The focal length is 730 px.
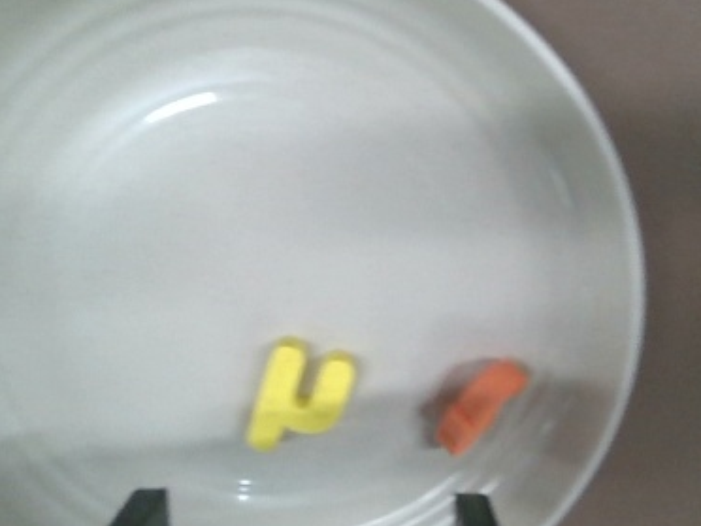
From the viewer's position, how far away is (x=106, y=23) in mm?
177

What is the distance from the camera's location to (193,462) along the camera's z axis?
21.8cm

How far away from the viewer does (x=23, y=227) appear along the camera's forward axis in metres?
0.20

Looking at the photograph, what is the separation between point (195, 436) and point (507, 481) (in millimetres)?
93

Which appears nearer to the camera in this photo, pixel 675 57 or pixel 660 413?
pixel 675 57

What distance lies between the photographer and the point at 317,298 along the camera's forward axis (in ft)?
0.67

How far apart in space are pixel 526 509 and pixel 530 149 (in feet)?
0.34

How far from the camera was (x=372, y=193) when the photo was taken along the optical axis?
197 millimetres

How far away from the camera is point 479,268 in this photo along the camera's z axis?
202mm

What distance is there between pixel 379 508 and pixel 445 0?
0.481 feet

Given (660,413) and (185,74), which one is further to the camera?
(660,413)

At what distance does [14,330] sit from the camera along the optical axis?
204mm

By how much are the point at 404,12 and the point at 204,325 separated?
10.0cm

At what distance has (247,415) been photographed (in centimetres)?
21.4

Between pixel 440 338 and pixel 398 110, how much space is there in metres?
0.07

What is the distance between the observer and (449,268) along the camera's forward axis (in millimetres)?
202

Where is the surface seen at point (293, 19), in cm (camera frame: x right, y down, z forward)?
(-1.4, -6.0, 18.0)

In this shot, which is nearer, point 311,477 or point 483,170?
point 483,170

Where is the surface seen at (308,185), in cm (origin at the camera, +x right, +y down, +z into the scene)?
(-1.1, -2.1, 19.6)

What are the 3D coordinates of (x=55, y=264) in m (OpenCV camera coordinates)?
(-0.081, 0.001, 0.200)
